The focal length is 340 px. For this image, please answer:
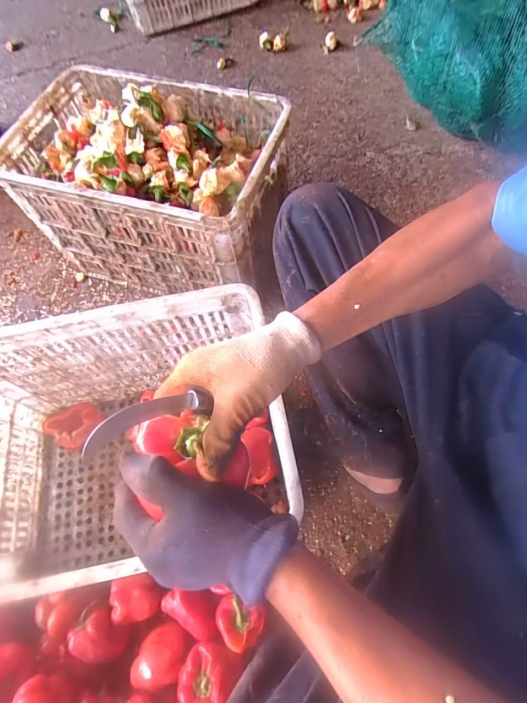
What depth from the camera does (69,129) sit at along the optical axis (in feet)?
2.38

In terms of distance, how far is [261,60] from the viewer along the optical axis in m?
1.02

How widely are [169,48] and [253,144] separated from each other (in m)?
0.58

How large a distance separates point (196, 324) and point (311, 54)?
887mm

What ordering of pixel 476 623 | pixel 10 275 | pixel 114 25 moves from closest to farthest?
pixel 476 623, pixel 10 275, pixel 114 25

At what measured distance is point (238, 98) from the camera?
700mm

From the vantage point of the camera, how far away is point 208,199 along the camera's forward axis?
2.160 feet

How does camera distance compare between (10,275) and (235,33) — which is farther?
(235,33)

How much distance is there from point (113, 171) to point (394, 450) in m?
0.68

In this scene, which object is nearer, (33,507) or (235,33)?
(33,507)

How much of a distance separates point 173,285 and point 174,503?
649 millimetres

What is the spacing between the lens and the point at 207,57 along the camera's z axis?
3.422 ft

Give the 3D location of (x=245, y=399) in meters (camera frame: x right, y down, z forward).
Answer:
(-0.014, 0.039, 0.275)

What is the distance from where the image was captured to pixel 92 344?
56.8cm

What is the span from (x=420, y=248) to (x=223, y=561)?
30.3cm

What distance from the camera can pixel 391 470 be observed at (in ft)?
1.78

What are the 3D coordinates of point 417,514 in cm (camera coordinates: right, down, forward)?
(14.8, 15.8, 31.6)

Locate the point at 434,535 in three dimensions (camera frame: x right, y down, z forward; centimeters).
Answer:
(15.8, 17.1, 30.0)

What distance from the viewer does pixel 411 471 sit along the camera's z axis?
1.796 feet

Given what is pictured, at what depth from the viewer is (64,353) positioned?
57.3 cm

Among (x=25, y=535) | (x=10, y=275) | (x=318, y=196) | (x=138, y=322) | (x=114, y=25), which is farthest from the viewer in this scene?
(x=114, y=25)

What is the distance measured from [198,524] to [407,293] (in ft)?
0.89

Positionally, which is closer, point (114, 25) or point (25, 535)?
point (25, 535)
